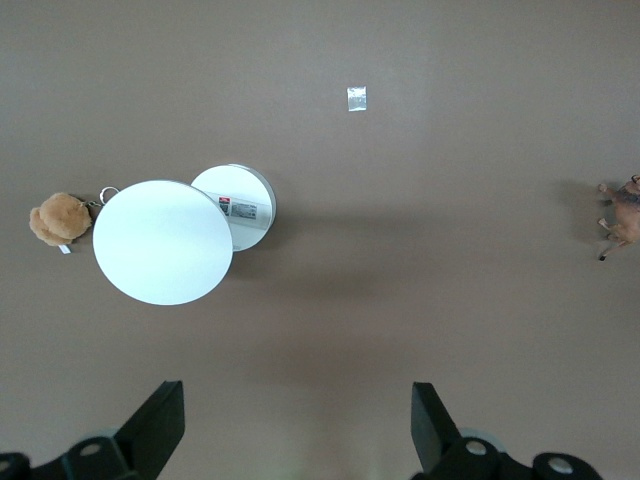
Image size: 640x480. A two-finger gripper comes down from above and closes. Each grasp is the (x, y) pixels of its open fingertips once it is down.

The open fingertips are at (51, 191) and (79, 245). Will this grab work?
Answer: Yes

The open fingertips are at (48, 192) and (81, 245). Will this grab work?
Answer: Yes

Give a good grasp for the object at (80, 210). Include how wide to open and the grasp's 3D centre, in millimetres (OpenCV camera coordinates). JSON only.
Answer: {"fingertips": [[46, 195], [82, 244]], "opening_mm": 81, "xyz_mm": [-370, -34, 550]}

